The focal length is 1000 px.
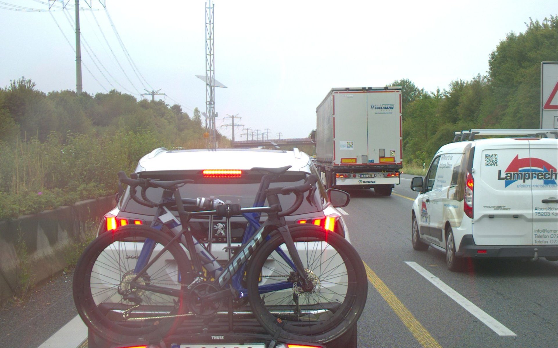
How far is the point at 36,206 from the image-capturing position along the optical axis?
1202cm

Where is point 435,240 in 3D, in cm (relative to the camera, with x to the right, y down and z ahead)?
(241, 106, 1514)

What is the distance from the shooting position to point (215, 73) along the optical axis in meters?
65.0

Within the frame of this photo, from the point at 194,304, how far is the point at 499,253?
7.31m

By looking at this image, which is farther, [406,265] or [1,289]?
[406,265]

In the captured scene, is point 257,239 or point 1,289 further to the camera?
point 1,289

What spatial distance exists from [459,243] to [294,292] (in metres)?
7.60

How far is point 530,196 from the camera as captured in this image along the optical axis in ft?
39.6

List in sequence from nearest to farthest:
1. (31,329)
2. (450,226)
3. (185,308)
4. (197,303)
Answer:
1. (197,303)
2. (185,308)
3. (31,329)
4. (450,226)

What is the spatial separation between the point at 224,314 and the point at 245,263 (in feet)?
1.03

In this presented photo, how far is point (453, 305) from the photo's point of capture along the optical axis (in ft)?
33.4

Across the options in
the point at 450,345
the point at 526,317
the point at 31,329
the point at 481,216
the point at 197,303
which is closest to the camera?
the point at 197,303

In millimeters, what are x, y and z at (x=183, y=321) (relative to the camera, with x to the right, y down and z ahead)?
(-537, 863, 5708)

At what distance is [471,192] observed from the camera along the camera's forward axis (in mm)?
12447

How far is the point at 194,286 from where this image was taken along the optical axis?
5556mm

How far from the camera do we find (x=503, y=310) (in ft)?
32.8

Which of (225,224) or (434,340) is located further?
(434,340)

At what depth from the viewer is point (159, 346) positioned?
5.50m

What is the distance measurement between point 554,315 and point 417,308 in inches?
52.3

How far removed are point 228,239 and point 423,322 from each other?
12.2 feet

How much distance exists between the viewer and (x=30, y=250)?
1030 centimetres

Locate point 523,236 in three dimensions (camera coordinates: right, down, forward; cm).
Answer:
(297, 80, 1201)

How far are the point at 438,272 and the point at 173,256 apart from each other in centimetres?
827
